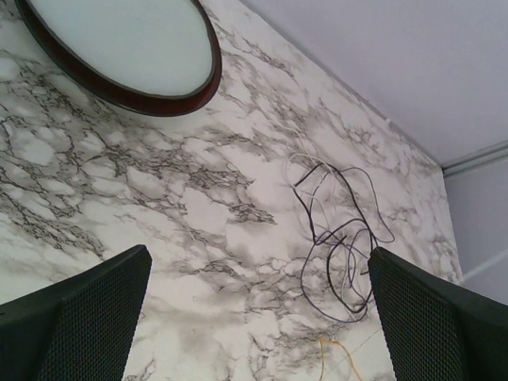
- Is the round brown-rimmed dish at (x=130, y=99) positioned to the left or right of the gripper in this frame?
- Left
- Tool tip moves 400 mm along its heading. Still short of the round brown-rimmed dish afterwards? (yes/no)
- No
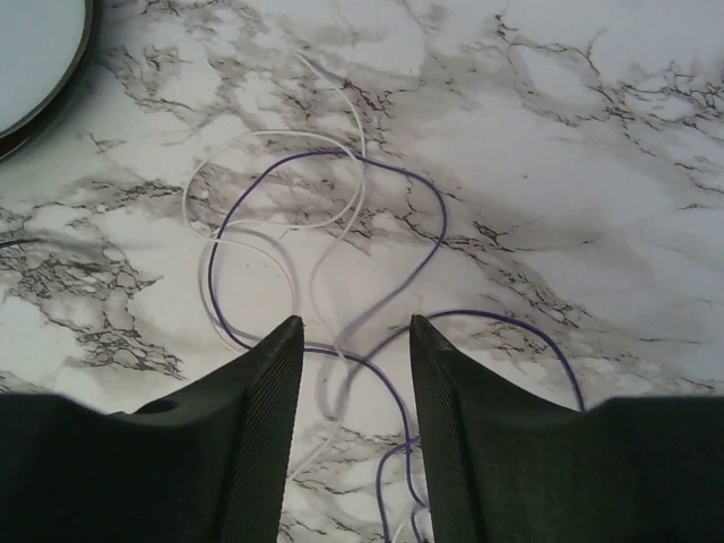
- Is the round dark-rimmed dish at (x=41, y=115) positioned to the left or right of the gripper in this frame?
- Left
- Tool tip moves 70 mm along its heading. Still short of the round dark-rimmed dish afterwards? (yes/no)
- Yes
